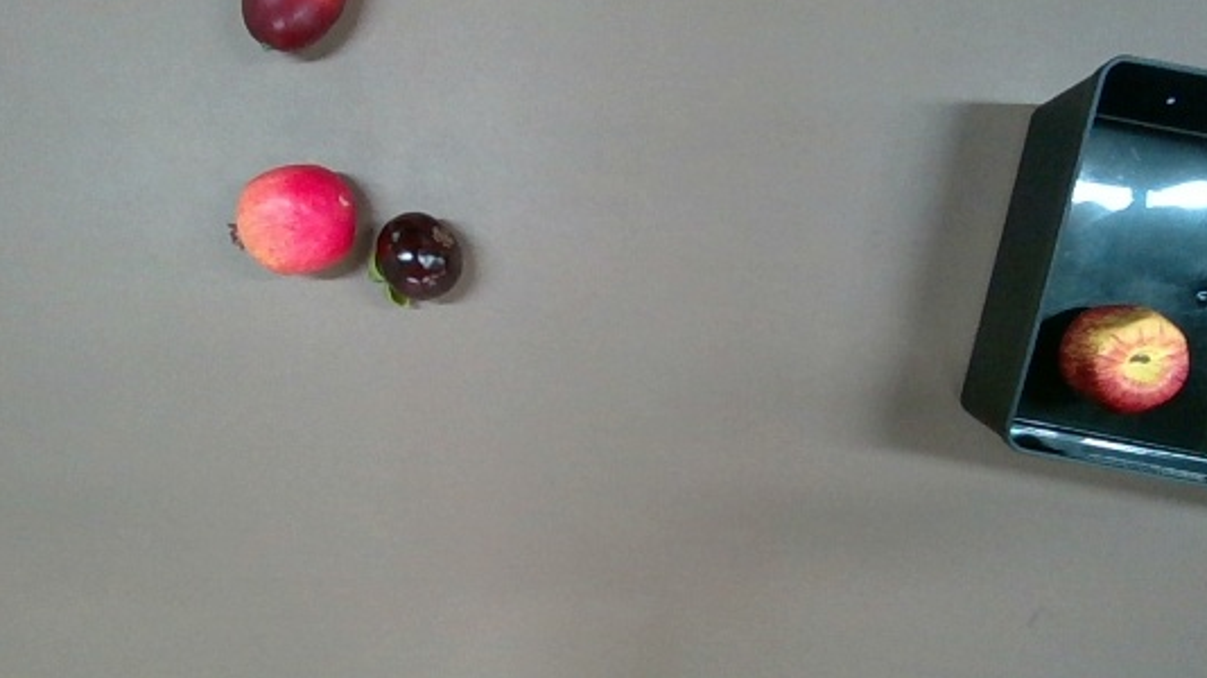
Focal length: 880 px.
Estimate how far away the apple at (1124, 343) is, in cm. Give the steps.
True size: about 7.0 cm
Edge pixels: (1124, 306), (1124, 412)
Apparent size = 412 - 306 = 106 px
Distance = focal length * true size / apparent size = 880 * 7.0 / 106 = 58.1 cm
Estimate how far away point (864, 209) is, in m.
0.625
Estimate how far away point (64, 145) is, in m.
0.639
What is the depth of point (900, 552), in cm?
66.1
